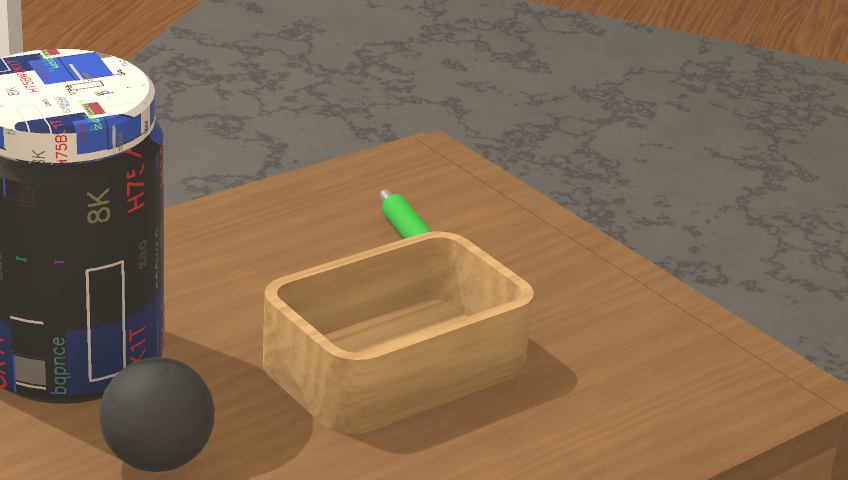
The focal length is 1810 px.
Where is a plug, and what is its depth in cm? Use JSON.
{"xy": [402, 215], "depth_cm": 78.6}
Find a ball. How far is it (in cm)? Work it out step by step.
Position in the image: (157, 414)
Edge pixels: (99, 414), (214, 414)
Apparent size = 214 - 99 = 115 px
Real size ~ 3.9 cm
Depth = focal length * real size / apparent size = 1810 * 3.9 / 115 = 61.4 cm
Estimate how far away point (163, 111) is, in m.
1.536
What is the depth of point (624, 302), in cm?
75.6
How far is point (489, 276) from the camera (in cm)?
71.3
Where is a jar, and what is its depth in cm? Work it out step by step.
Position in the image: (78, 223)
Edge pixels: (81, 402), (82, 50)
Apparent size = sqrt((82 - 81)**2 + (402 - 50)**2) = 352 px
Real size ~ 12.8 cm
Depth = focal length * real size / apparent size = 1810 * 12.8 / 352 = 65.8 cm
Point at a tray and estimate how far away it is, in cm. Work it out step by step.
Position in the image: (388, 313)
Edge pixels: (266, 372), (532, 290)
Apparent size = sqrt((532 - 266)**2 + (372 - 290)**2) = 278 px
Real size ~ 10.7 cm
Depth = focal length * real size / apparent size = 1810 * 10.7 / 278 = 69.7 cm
